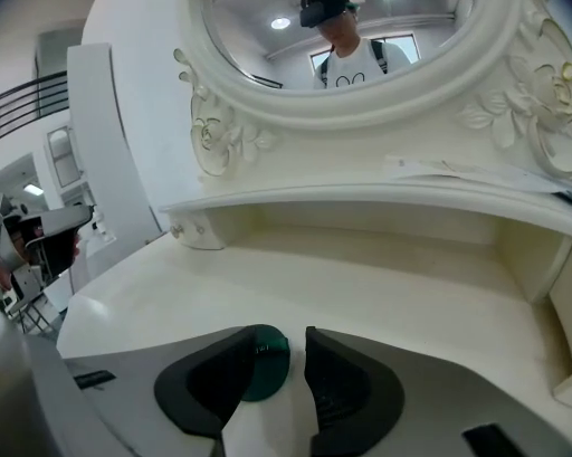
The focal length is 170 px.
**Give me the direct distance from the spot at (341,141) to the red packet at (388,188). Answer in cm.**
No red packet visible.

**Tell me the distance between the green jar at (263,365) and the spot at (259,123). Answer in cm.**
29.3

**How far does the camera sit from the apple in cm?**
Can't see any apple.

